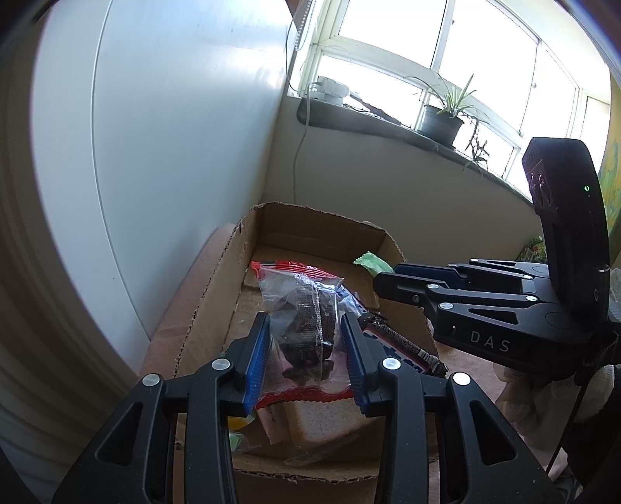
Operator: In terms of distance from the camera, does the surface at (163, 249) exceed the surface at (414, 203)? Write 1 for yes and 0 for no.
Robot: 0
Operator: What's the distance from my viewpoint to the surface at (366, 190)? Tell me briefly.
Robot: Depth: 27.0 inches.
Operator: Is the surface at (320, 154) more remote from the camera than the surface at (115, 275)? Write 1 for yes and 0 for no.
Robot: 1
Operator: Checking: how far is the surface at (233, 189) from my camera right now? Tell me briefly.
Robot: 14.6 inches, roughly.
